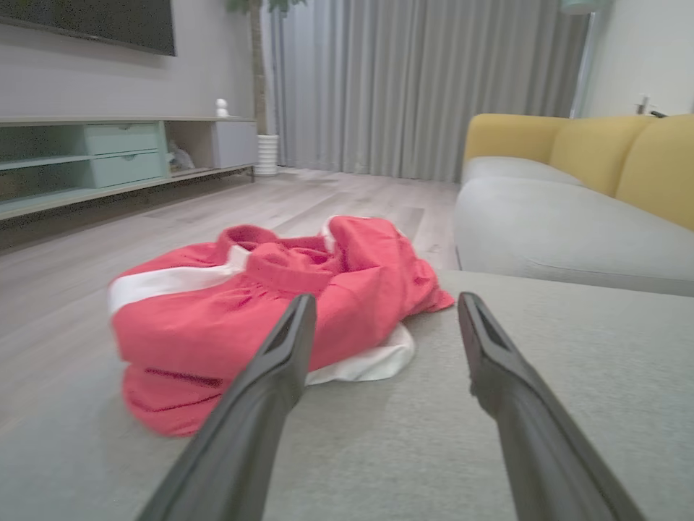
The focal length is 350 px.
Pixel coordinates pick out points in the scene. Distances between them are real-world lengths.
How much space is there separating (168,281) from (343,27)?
12.991ft

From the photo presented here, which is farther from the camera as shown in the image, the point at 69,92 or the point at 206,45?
the point at 206,45

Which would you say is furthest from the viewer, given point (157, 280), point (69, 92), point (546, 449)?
point (69, 92)

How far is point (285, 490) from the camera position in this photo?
191mm

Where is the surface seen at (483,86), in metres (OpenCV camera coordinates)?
(1.303, -1.669, 3.311)

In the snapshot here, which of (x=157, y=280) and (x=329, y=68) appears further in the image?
(x=329, y=68)

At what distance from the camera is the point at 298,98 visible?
3836 millimetres

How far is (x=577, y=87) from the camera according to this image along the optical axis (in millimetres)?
3062

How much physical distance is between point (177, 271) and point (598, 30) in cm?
377.1

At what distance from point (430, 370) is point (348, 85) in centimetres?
386.4

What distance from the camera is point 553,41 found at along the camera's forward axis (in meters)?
3.036

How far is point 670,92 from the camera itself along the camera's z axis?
1.609 m

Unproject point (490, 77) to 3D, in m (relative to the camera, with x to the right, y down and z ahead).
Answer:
(1.359, -1.743, 3.271)

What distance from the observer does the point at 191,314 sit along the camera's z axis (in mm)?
222

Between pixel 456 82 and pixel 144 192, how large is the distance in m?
2.849

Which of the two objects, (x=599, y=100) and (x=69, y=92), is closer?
(x=69, y=92)

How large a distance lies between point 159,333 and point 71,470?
9.8 cm

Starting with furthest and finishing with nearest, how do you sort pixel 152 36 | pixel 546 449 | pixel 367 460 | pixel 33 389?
pixel 152 36
pixel 33 389
pixel 367 460
pixel 546 449

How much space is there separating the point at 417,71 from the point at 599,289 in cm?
357.8

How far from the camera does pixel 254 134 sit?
298.6cm

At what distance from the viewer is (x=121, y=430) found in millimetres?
235

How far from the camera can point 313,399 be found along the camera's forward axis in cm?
24.8

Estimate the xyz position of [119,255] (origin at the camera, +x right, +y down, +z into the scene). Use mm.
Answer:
(-915, -20, 1515)
